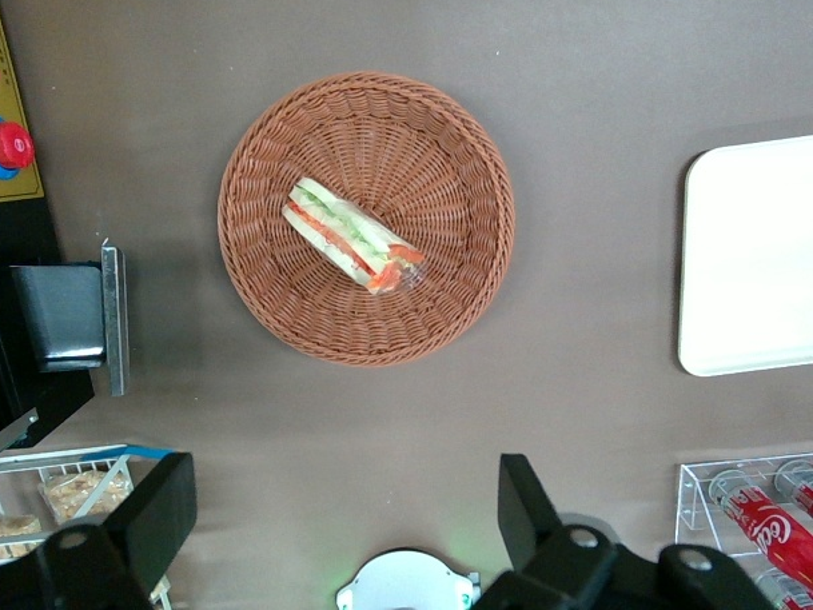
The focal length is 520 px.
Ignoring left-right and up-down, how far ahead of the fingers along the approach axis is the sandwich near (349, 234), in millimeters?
320 mm
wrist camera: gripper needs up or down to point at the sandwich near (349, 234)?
up
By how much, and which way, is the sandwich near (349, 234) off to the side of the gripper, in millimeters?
left 23 mm
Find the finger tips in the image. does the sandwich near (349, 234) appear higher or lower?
higher
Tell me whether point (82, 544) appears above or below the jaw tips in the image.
below
